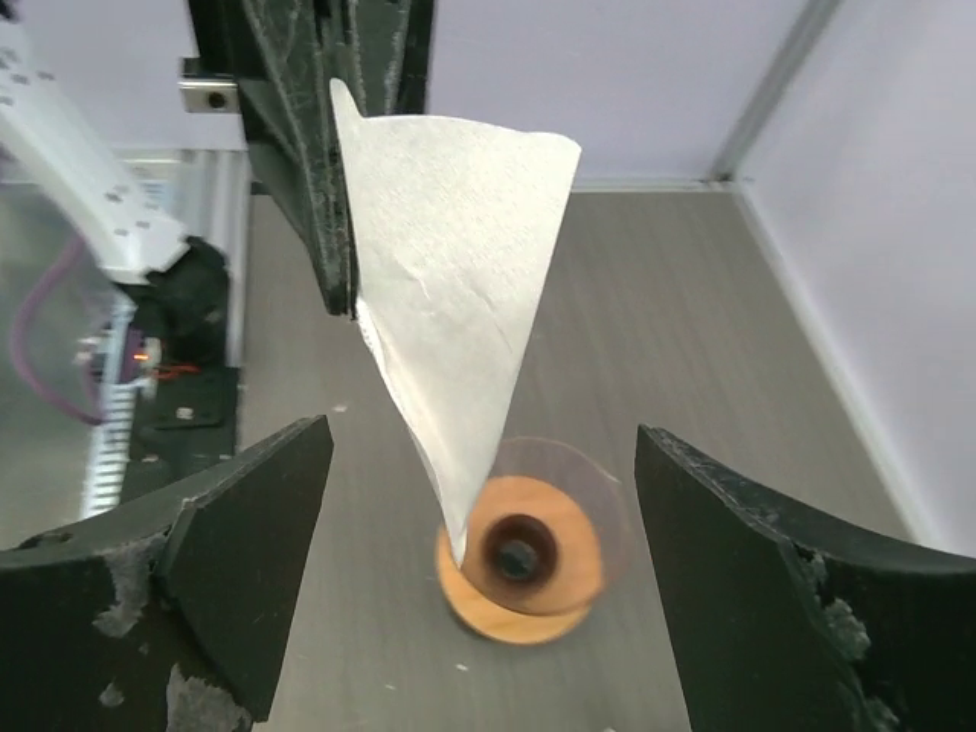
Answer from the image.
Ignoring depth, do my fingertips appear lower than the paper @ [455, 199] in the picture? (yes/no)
Yes.
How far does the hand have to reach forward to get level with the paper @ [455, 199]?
22 mm in the pointing direction.
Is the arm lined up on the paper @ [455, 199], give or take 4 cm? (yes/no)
no
